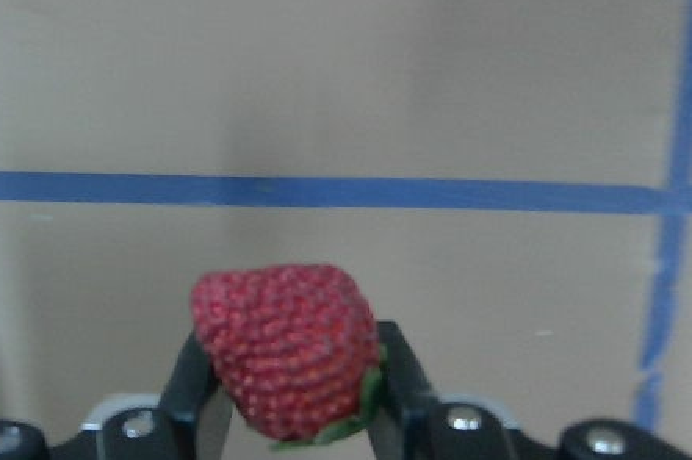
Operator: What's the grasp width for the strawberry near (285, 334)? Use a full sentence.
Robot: The physical width of the strawberry near (285, 334) comes out to 3.1 cm.
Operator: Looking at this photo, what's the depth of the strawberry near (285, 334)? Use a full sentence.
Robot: The strawberry near (285, 334) is at a depth of 13.0 cm.
